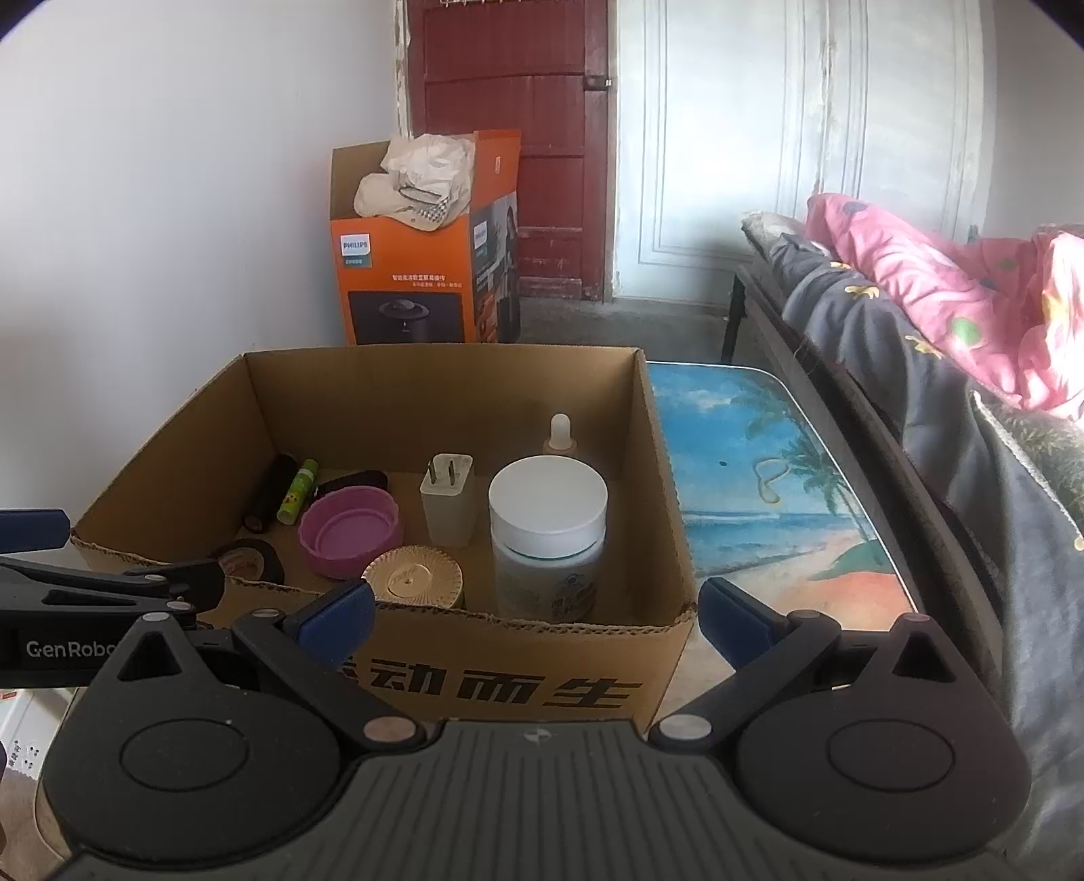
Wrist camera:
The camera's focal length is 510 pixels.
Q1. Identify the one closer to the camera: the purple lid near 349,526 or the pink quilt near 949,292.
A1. Should be the purple lid.

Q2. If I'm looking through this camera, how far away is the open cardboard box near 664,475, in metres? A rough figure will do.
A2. The open cardboard box near 664,475 sits about 0.21 metres away.

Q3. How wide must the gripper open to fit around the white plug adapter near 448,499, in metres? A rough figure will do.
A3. It measures about 0.03 metres.

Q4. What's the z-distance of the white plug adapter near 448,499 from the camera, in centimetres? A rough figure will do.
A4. Depth: 30 centimetres.

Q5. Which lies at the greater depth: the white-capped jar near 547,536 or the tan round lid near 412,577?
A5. The more distant is the tan round lid.

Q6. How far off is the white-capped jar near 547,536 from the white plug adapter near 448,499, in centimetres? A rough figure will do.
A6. Straight line: 12 centimetres.

